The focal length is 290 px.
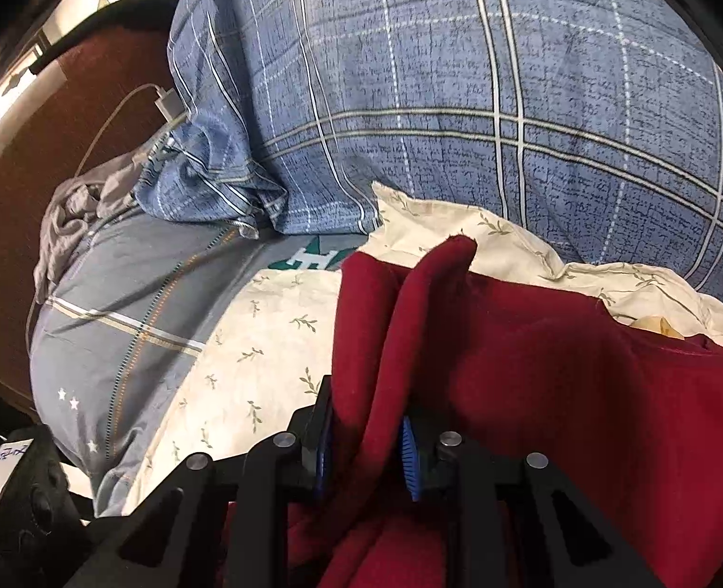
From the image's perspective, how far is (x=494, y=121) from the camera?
0.459 feet

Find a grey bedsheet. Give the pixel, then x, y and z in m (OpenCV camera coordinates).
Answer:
[119,306], at (-0.286, 0.011, 0.258)

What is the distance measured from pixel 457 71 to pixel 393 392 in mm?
181

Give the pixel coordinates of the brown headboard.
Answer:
(34, 148)

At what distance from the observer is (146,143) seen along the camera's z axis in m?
0.353

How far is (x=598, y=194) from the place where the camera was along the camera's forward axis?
122mm

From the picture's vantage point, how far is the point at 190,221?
0.304m

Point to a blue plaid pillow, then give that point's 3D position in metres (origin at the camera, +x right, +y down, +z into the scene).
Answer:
(452, 101), at (0.057, -0.121, 0.148)

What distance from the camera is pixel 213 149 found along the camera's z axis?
28.8 centimetres

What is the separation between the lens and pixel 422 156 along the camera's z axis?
0.185 m

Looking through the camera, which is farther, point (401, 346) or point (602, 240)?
point (602, 240)

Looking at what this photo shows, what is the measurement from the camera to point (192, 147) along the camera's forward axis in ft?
0.946

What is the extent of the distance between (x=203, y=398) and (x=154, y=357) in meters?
0.113

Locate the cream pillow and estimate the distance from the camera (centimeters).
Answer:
[262, 362], 20.8 centimeters

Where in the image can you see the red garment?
(547, 362)

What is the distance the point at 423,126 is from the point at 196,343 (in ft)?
1.002

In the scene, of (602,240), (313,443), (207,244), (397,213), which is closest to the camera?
(313,443)

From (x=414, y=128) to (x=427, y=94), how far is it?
27mm

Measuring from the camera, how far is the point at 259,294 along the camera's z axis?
0.272 m

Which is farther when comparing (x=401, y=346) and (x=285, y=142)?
(x=285, y=142)

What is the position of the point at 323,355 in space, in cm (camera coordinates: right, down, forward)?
(-2.5, 4.1, 19.1)

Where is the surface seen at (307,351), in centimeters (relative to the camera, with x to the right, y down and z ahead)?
(-3.7, 4.0, 19.9)
